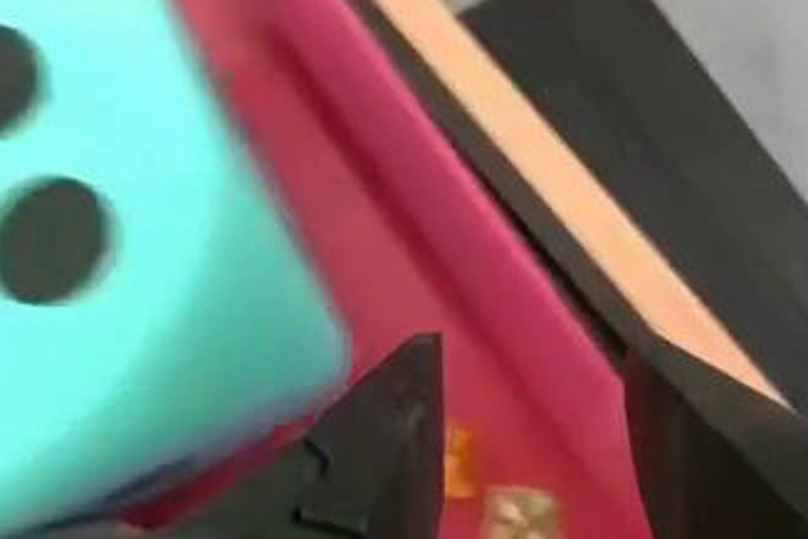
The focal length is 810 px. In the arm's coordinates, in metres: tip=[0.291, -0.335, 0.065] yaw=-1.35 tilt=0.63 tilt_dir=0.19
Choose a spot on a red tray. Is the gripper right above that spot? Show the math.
Red tray: at (399, 233)
Where the gripper would land: (510, 402)
Offset right in the picture ≈ -0.025 m
Offset up in the picture ≈ 0.038 m
Picture right, in the arm's axes = (cos(yaw), sin(yaw)) = (cos(-1.35), sin(-1.35)) = (0.219, -0.976)
Picture up, in the arm's axes = (-sin(yaw), cos(yaw)) = (0.976, 0.219)
Move = offset right × picture right + offset up × picture up = -0.025 × (0.219, -0.976) + 0.038 × (0.976, 0.219) = (0.032, 0.033) m
Target = tip + move = (0.291, -0.335) + (0.032, 0.033) = (0.323, -0.302) m
Distance to move = √(0.032² + 0.033²) = 0.046 m
Lined up (within 0.02 m)? 0.046 ≥ 0.02, so no
